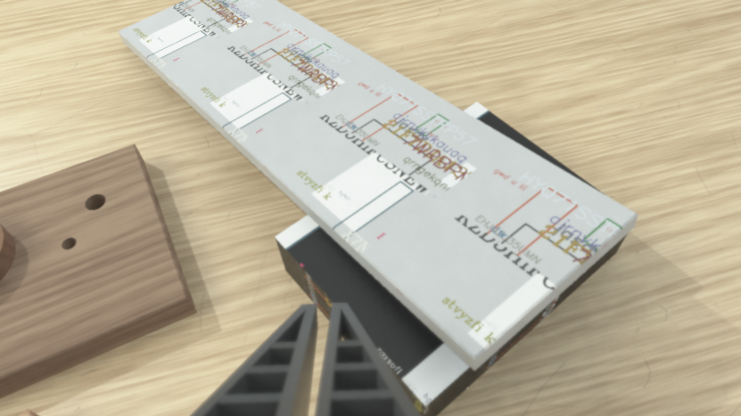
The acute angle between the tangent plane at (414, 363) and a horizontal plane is 0°.
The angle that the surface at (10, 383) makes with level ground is 90°.
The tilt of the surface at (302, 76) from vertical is 82°.
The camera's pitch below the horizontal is 54°.
